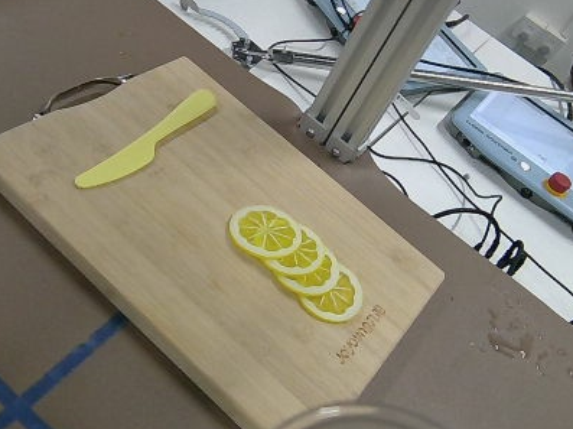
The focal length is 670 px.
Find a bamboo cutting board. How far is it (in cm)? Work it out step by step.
Pixel: (146, 234)
Edge pixels: (84, 104), (370, 377)
Span in pixels = sqrt((370 - 84)**2 + (377 - 104)**2) = 395 px
Real span ~ 32.1 cm
Depth = focal length * real span / span in pixels = 670 * 32.1 / 395 = 54.4 cm
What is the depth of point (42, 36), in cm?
62.9
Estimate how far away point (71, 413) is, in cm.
40.9
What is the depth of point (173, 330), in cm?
45.5
